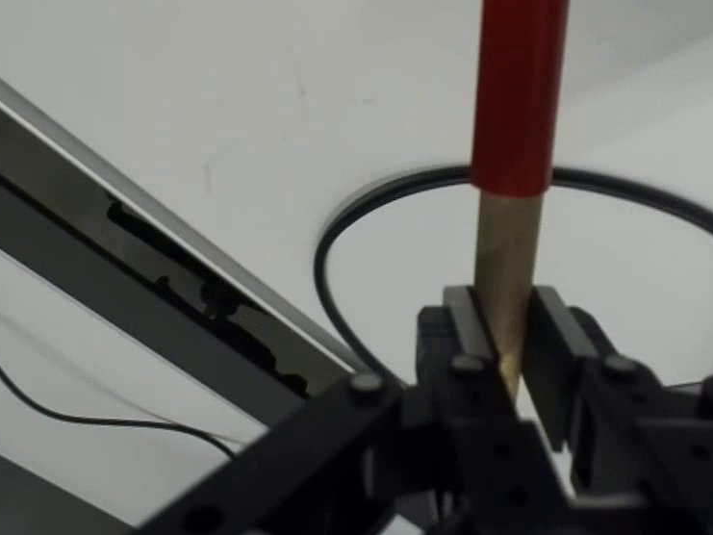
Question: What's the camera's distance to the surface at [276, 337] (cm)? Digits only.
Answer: 46.8

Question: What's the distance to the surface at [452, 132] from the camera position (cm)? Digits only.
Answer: 28.7

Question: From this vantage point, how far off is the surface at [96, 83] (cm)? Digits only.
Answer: 33.5

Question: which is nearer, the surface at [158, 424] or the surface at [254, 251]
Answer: surface at [254, 251]

